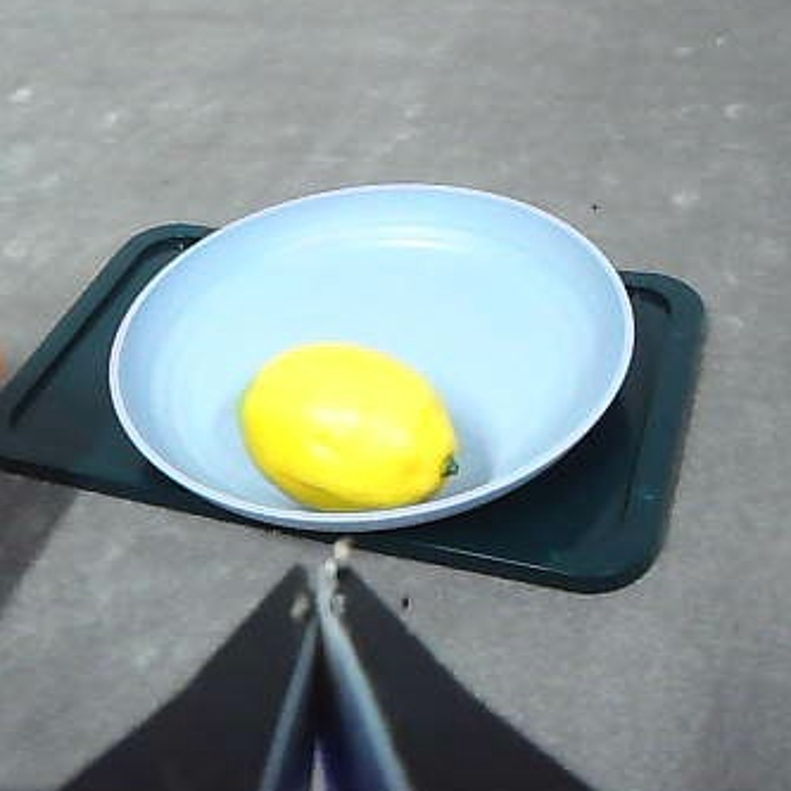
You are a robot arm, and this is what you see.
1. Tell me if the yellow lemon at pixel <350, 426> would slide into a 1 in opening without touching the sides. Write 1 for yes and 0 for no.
0
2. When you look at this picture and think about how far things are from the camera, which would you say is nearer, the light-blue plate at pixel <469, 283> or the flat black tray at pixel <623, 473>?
flat black tray
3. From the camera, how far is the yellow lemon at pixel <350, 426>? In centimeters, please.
33.7
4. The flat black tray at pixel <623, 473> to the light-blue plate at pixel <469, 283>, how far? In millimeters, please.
113
